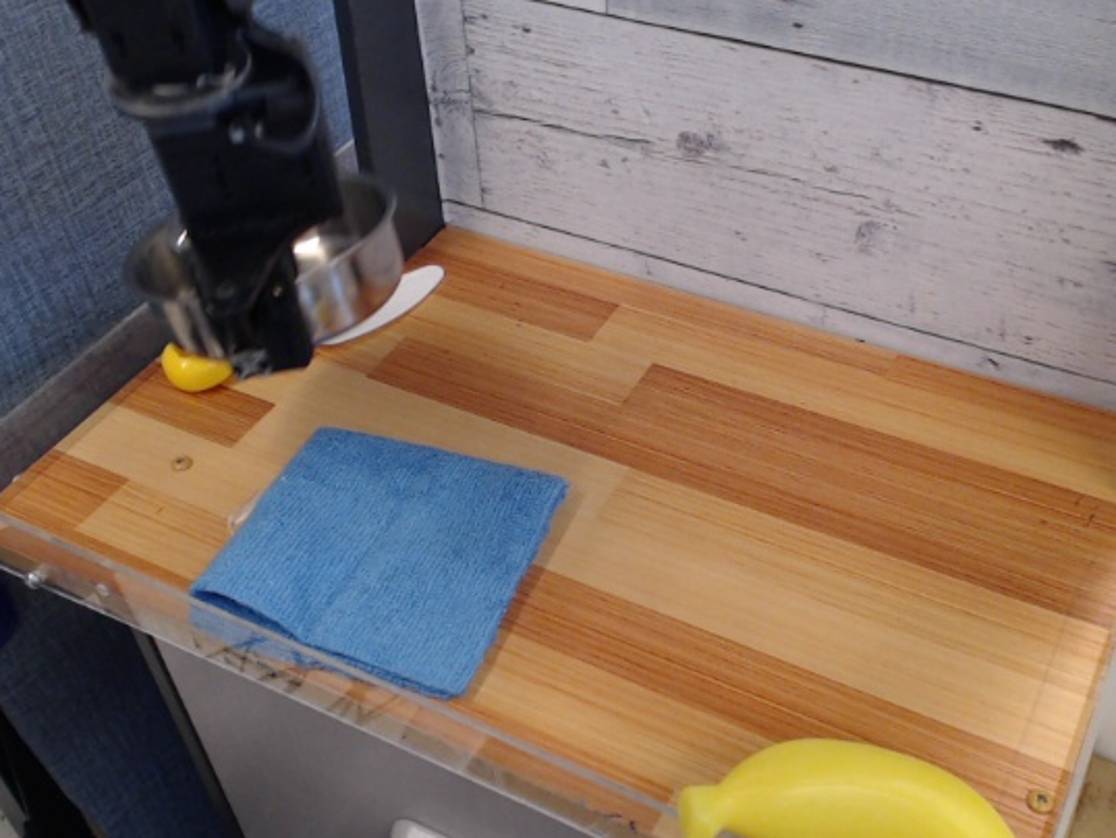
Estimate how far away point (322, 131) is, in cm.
36.1
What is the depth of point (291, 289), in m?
0.390
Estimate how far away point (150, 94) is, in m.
0.344
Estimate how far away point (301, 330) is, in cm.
40.5
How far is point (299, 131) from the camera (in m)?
0.358
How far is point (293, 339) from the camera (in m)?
0.416
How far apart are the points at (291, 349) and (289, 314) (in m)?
0.025
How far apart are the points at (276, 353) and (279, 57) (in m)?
0.101
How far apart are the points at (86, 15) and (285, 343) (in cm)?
11.7
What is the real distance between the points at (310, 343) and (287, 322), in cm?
1.6
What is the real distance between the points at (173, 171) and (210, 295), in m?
0.037
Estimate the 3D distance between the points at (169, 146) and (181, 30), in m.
0.035
